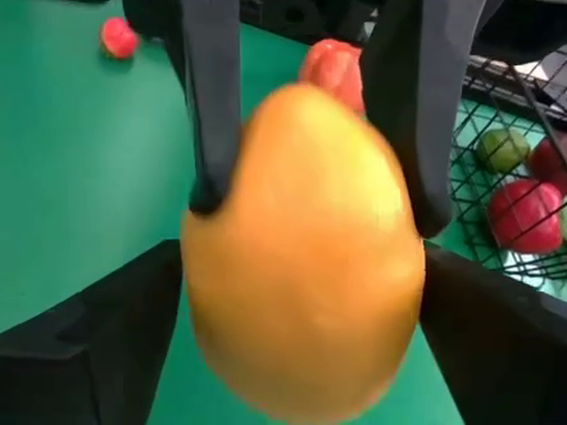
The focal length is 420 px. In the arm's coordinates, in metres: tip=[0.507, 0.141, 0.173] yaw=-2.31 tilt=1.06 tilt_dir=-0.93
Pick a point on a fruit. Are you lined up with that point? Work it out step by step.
Fruit: at (298, 271)
Spot straight below the gripper: (304, 262)
Error right in the image ≈ -0.012 m
Error up in the image ≈ -0.016 m
Image right, in the arm's axes = (cos(yaw), sin(yaw)) = (cos(-2.31), sin(-2.31)) = (-0.674, -0.739)
Image up, in the arm's axes = (-sin(yaw), cos(yaw)) = (0.739, -0.674)
Move = error right * image right + error up * image up = -0.012 * (-0.674, -0.739) + (-0.016) * (0.739, -0.674) = (-0.004, 0.020) m
Goal = tip + move = (0.507, 0.141) + (-0.004, 0.020) = (0.503, 0.161) m
Length of the move = sqrt((-0.004)^2 + 0.020^2) = 0.02040 m
Lined up (within 0.02 m)? 0.02040 >= 0.02, so no
